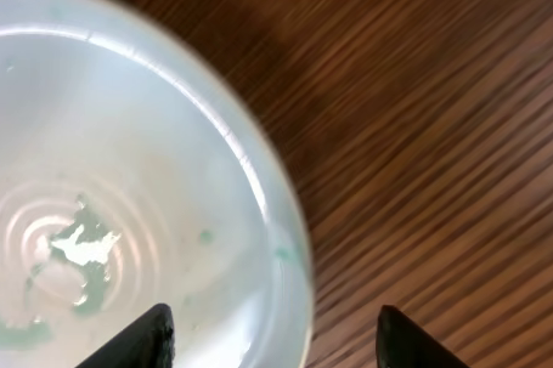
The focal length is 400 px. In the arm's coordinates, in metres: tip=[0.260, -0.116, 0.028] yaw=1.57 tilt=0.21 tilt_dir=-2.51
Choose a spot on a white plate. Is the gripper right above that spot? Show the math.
White plate: pixel (63, 117)
Where the gripper would land: (289, 252)
Offset right in the image: about -0.069 m
Offset up in the image: about 0.045 m
Image right, in the arm's axes = (cos(yaw), sin(yaw)) = (cos(1.57), sin(1.57)) = (0.001, 1.000)
Image up, in the arm's axes = (-sin(yaw), cos(yaw)) = (-1.000, 0.001)
Move = offset right * image right + offset up * image up = -0.069 * (0.001, 1.000) + 0.045 * (-1.000, 0.001) = (-0.045, -0.069) m
Goal = tip + move = (0.260, -0.116) + (-0.045, -0.069) = (0.215, -0.185) m
Distance to move = sqrt((-0.045)^2 + (-0.069)^2) = 0.082 m
Lined up (within 0.02 m)? 0.082 >= 0.02, so no
